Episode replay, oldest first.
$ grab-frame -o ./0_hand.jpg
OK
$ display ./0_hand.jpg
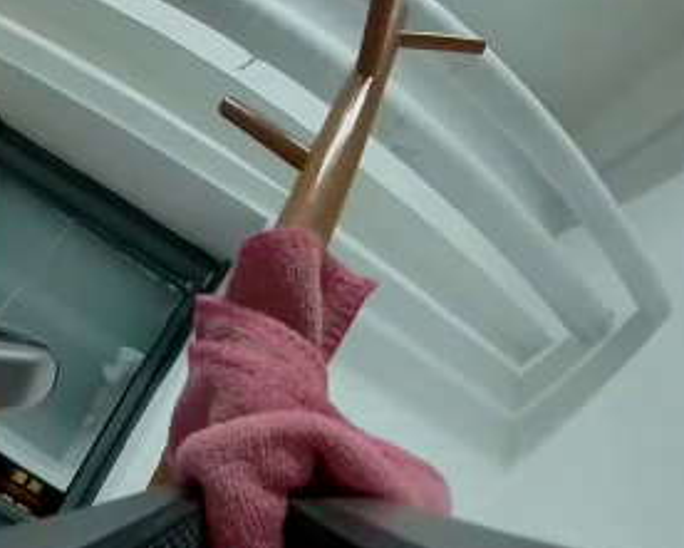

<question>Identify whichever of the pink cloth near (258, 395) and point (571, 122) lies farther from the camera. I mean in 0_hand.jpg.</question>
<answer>point (571, 122)</answer>
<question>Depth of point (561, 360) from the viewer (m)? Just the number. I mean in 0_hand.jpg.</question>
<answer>1.202</answer>
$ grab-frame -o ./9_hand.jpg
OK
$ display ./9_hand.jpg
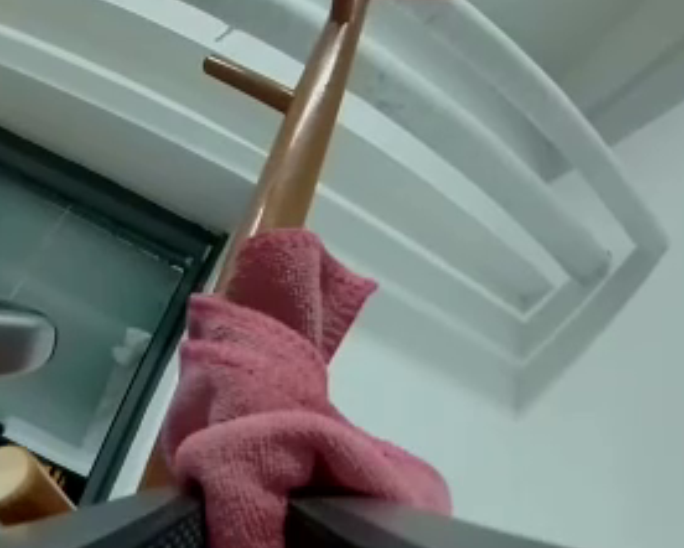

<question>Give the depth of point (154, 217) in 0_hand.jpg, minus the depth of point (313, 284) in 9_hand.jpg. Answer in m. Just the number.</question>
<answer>0.869</answer>
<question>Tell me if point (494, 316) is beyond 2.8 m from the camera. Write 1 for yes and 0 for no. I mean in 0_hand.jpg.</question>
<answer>0</answer>
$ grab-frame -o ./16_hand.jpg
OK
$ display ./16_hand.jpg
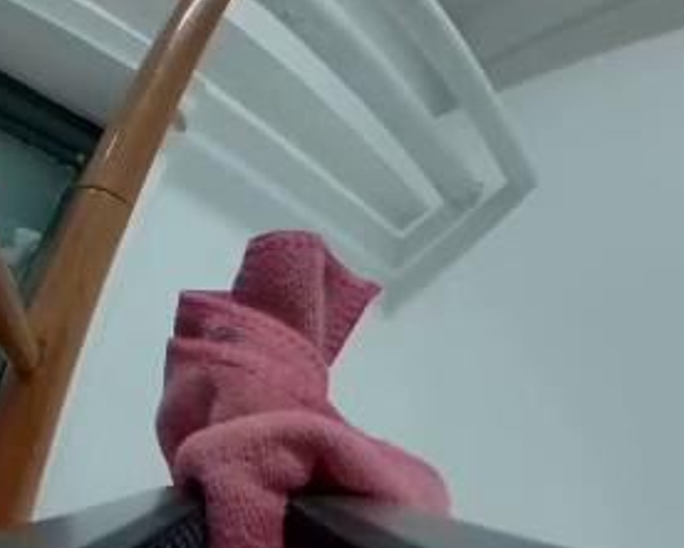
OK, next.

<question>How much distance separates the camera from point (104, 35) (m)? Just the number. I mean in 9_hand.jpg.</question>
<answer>0.733</answer>
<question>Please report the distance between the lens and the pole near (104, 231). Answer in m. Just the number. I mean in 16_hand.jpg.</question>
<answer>0.144</answer>
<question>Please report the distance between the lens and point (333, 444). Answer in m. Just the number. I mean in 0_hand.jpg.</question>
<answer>0.092</answer>
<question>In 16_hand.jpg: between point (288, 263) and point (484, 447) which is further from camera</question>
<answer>point (484, 447)</answer>
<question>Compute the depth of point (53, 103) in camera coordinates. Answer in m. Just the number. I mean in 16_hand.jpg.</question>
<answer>0.801</answer>
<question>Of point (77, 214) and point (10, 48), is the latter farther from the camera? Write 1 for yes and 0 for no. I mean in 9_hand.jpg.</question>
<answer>0</answer>
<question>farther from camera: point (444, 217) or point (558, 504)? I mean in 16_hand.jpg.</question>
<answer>point (444, 217)</answer>
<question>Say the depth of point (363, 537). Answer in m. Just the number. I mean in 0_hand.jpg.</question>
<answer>0.071</answer>
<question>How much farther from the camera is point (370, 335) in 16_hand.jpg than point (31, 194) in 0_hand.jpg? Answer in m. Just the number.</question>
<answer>0.427</answer>
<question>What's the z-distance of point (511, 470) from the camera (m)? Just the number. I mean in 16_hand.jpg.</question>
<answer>0.883</answer>
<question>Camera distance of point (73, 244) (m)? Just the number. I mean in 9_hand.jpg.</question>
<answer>0.959</answer>
